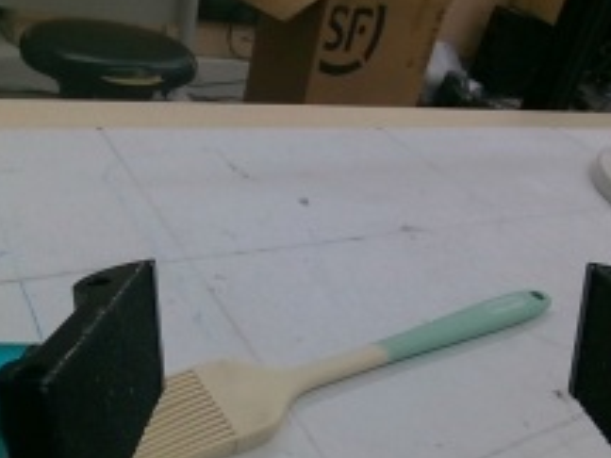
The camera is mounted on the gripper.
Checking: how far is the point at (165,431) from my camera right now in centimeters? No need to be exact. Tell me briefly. In camera coordinates, the point at (165,431) has a depth of 17 centimetres.
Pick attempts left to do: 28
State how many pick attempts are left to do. There are 28 pick attempts left to do.
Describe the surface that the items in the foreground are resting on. A white tabletop with thin lines and marks
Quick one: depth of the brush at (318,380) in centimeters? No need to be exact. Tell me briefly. From where the picture was taken, the brush at (318,380) is about 21 centimetres away.
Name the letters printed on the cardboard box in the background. SF
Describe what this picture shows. A basting brush with a cream head and a light green handle lies on a white marked table between two black gripper fingers, with a cardboard box and a dark stool behind.
